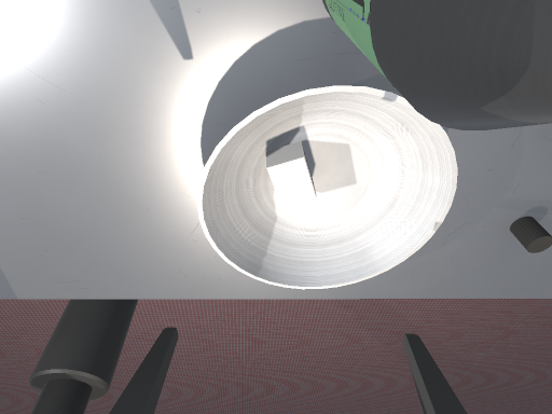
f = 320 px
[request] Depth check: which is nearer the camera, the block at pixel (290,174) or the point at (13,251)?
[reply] the block at pixel (290,174)
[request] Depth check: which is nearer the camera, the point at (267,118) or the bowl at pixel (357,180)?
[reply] the point at (267,118)
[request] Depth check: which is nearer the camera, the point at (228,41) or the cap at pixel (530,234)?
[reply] the point at (228,41)
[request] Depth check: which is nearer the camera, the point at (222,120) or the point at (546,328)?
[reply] the point at (222,120)
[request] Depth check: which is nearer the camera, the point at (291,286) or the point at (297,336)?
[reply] the point at (291,286)
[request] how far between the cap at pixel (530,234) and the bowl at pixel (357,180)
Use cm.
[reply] 15.4 cm
